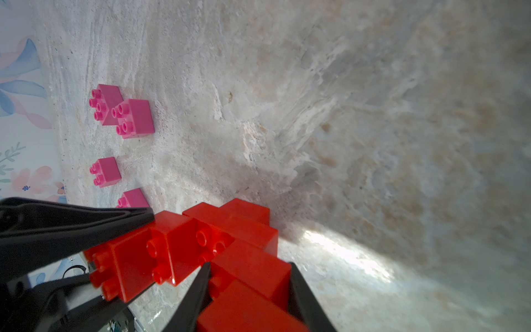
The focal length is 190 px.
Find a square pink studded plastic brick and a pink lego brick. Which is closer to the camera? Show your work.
Square pink studded plastic brick: pixel (131, 112), depth ~ 17.6 cm
Pink lego brick: pixel (106, 171), depth ~ 25.2 cm
Comparison: 17.6 < 25.2
Closer: square pink studded plastic brick
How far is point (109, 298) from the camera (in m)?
0.097
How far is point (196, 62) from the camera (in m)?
0.144
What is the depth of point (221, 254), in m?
0.085
